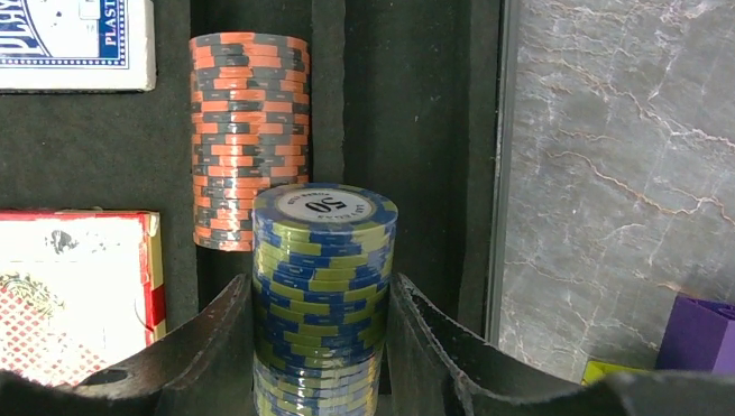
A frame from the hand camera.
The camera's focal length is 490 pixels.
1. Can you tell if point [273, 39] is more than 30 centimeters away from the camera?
No
